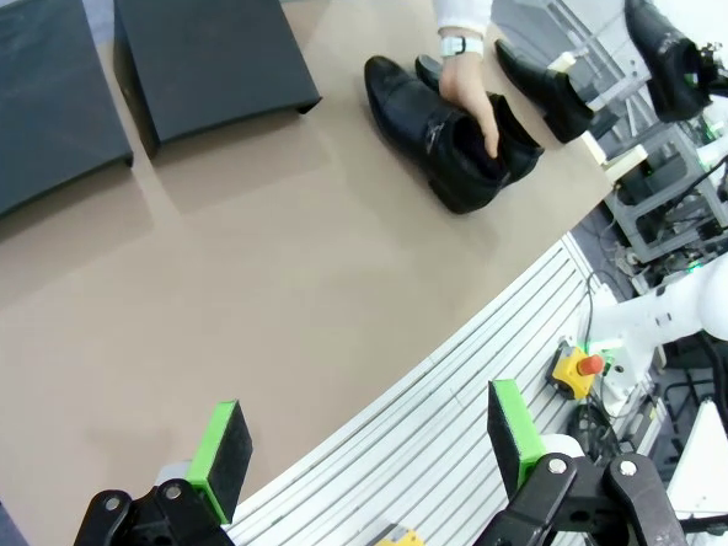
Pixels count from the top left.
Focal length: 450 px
Seen from the camera, pixel (35, 6) lies at a depth of 34 centimeters.
The depth of pixel (630, 278) is 242 centimeters.
From the lens, pixel (106, 63) is about 48 centimeters away.
